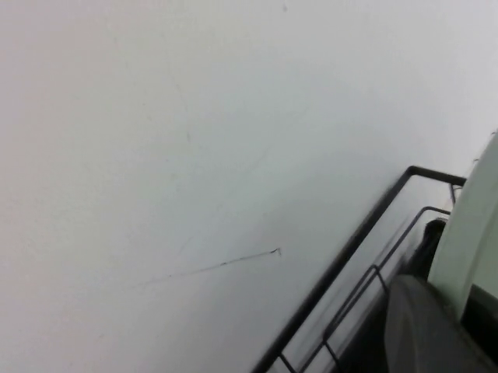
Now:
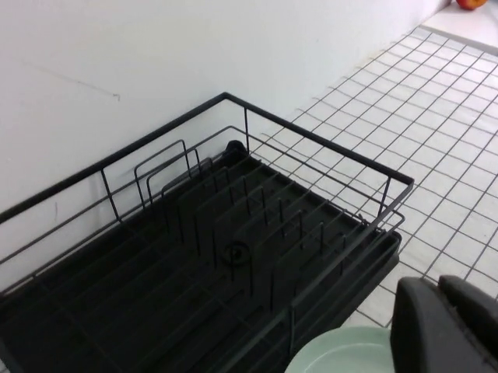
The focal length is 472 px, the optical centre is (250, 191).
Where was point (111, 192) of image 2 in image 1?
[299, 370]
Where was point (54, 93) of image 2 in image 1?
[198, 296]
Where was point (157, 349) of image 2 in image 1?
out of view
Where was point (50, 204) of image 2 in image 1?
out of view
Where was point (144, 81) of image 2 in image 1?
[303, 215]
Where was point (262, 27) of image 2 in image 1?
[429, 66]
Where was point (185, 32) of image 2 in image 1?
[339, 125]
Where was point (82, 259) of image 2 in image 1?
out of view
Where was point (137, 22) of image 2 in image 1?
[277, 147]
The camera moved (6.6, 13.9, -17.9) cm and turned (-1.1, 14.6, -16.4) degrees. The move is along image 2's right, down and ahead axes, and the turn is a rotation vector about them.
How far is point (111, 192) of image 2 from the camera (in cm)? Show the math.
In image 1: (299, 370)
Lens distortion: small
Corrected for the turn = (299, 370) rotated by (1.1, -14.6, 16.4) degrees = (127, 352)
Shift in y = 352 - 192 = 160 px
Pixels from centre = 352 - 191 = 161 px
Depth = (focal length * move down - pixels from centre * move ahead) / shift = (472 * 13.9 - 161 * (-17.9)) / 160 = (6560.8 - (-2881.9)) / 160 = 9442.7 / 160 = 59.0 cm
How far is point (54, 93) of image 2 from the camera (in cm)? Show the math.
In image 1: (198, 296)
Lens distortion: small
Corrected for the turn = (198, 296) rotated by (1.1, -14.6, 16.4) degrees = (43, 256)
Shift in y = 256 - 93 = 163 px
Pixels from centre = 256 - 191 = 65 px
Depth = (focal length * move down - pixels from centre * move ahead) / shift = (472 * 13.9 - 65 * (-17.9)) / 163 = (6560.8 - (-1163.5)) / 163 = 7724.3 / 163 = 47.4 cm
